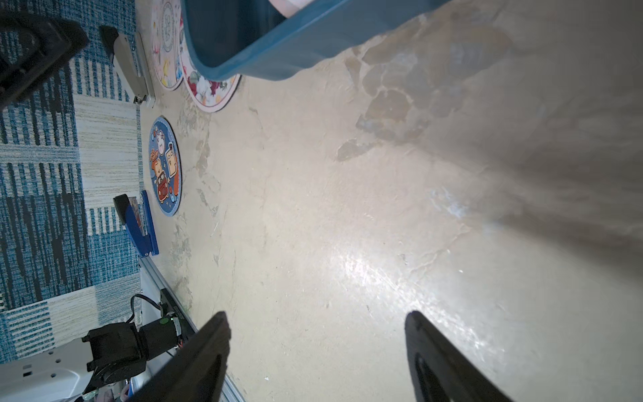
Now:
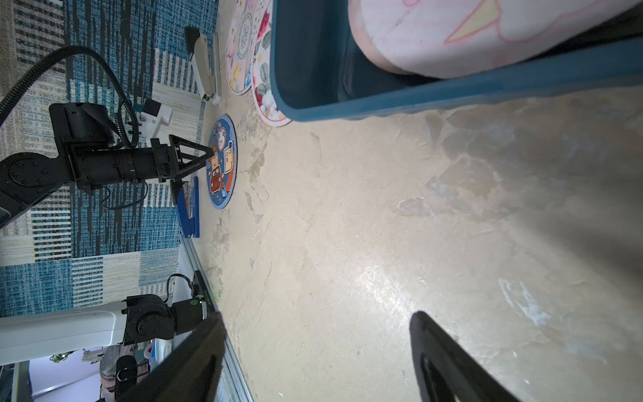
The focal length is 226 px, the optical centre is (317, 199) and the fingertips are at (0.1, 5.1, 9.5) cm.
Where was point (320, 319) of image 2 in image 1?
[289, 288]
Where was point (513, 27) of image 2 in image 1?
out of view
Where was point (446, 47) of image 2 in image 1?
out of view
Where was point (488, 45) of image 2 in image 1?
out of view
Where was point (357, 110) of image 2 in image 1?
[268, 45]
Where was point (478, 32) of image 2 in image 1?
out of view
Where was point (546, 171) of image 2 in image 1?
[444, 81]
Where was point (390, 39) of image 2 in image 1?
out of view
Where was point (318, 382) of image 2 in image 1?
[298, 350]
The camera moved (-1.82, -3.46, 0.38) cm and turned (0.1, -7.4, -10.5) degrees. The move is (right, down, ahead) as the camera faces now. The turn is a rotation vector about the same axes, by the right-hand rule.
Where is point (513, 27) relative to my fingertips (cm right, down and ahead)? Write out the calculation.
Match in image 1: out of view, so can't triangulate
Depth ≈ 9.9 cm
Right of the camera ≈ 8.7 cm
Down from the camera ≈ -7.1 cm
Offset = (right, down, depth) - fingertips = (8.7, -7.1, 9.9) - (0.1, 5.1, 9.5) = (8.6, -12.2, 0.4) cm
Would the fingertips close on that exact spot? no
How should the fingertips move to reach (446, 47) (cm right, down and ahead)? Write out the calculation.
Match in image 1: out of view, so can't triangulate
Depth ≈ 12.1 cm
Right of the camera ≈ 6.9 cm
Down from the camera ≈ -7.6 cm
Offset = (right, down, depth) - fingertips = (6.9, -7.6, 12.1) - (0.1, 5.1, 9.5) = (6.8, -12.7, 2.6) cm
Would the fingertips close on that exact spot? no
